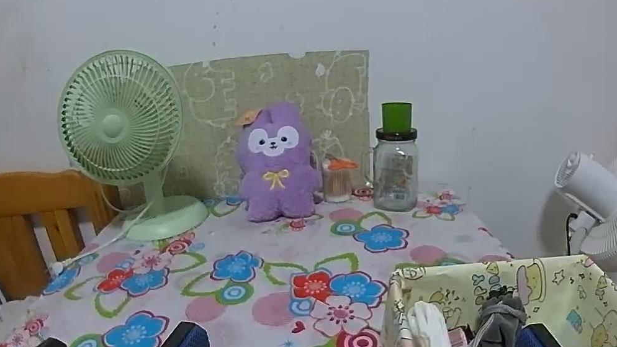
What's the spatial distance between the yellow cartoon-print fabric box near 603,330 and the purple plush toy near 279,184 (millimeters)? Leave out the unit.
526
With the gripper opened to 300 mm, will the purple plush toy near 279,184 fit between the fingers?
Yes
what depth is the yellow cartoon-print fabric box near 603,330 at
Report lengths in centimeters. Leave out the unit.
27.4
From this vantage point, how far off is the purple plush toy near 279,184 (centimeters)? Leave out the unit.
63.6
